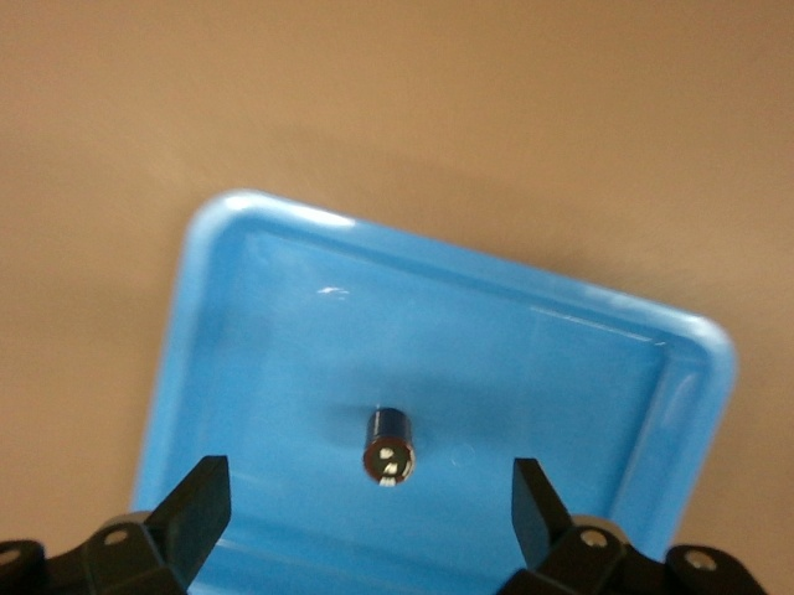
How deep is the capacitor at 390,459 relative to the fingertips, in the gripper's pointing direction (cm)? 10.2 cm.
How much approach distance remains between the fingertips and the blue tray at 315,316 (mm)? 141 mm.
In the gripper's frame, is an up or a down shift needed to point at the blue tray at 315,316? Up.
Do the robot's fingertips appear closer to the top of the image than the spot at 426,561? Yes.
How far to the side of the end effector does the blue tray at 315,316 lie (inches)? 1.7 in to the left.
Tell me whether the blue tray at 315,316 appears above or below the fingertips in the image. Above.
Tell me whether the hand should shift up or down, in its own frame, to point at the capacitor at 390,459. Down.
